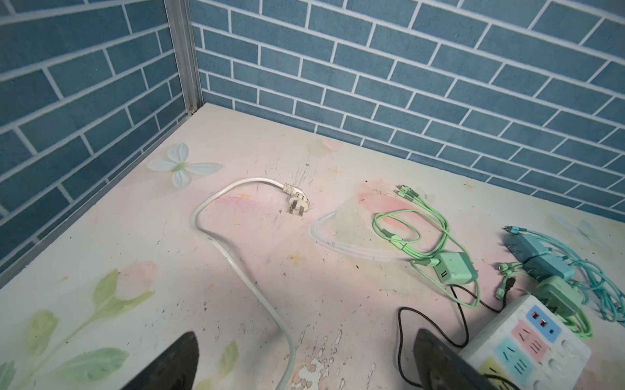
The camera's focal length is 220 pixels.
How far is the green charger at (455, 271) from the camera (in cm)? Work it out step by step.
True span ≈ 4.6 cm
Opposite edges: (455, 252), (455, 284)
Apparent span = 284 - 252 = 32 px
Distance from the camera = focal length × true span / apparent span = 220 × 4.6 / 32 = 31.6 cm
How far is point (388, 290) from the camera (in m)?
0.305
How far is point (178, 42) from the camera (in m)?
0.459
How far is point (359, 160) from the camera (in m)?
0.497
